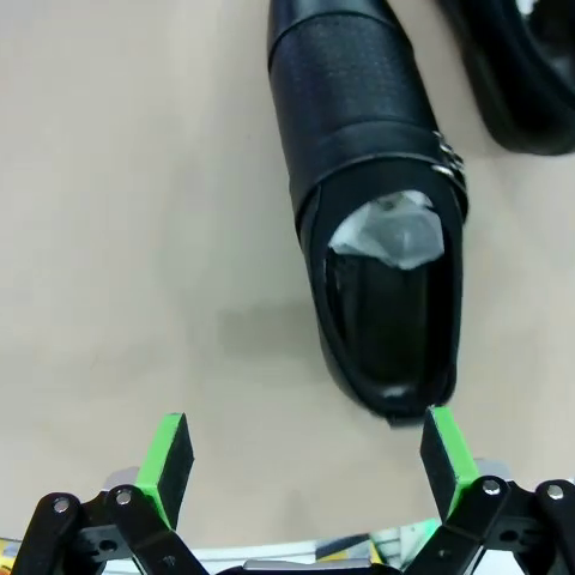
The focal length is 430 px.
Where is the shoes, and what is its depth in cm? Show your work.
Pixel: (355, 108)
Endpoints: (295, 219), (464, 190)
Apparent size = sqrt((464 - 295)^2 + (219 - 190)^2) = 171 px
True size: about 7.7 cm
Distance from the camera = focal length * true size / apparent size = 430 * 7.7 / 171 = 19.4 cm
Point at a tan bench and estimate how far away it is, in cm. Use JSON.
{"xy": [98, 240], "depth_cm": 25.7}
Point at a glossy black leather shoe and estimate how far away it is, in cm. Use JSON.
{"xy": [379, 240], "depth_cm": 17.7}
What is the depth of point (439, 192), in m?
0.171
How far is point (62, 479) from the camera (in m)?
0.297
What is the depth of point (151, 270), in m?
0.262
